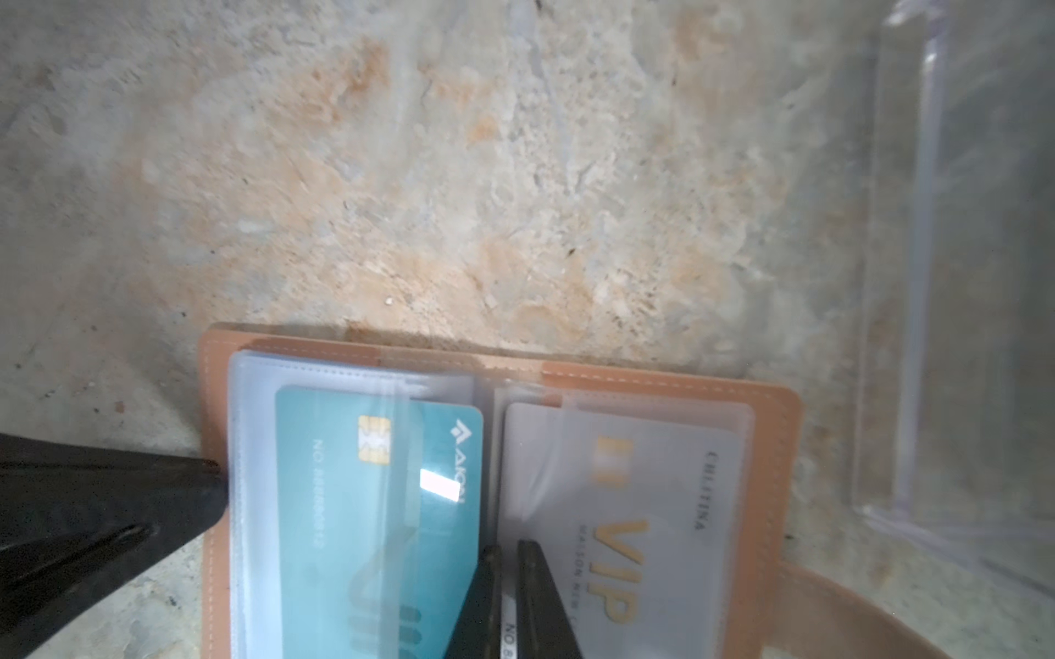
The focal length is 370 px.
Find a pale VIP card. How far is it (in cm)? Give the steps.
Position in the image: (621, 490)
Edges: (499, 524), (731, 550)
Apparent span = sqrt((731 - 499)**2 + (550 - 524)**2) = 233 px
True span ~ 6.0 cm
Distance = focal length * true span / apparent span = 370 * 6.0 / 233 = 9.5 cm
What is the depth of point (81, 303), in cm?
12.0
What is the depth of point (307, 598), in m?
0.11
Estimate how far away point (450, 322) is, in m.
0.10
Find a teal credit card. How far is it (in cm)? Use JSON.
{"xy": [379, 458], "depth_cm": 10.4}
